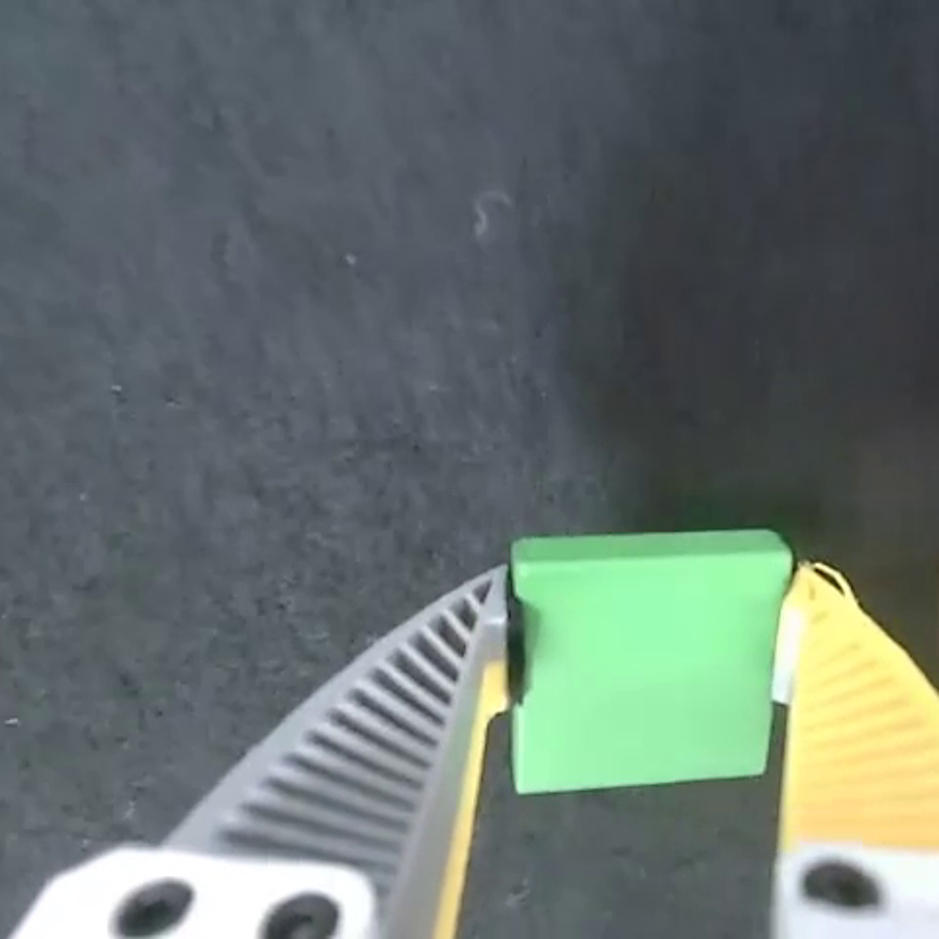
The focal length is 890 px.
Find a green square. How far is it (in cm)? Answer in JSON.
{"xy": [648, 662], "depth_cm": 12.6}
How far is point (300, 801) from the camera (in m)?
0.084
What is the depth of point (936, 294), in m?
0.126
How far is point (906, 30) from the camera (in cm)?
11.1
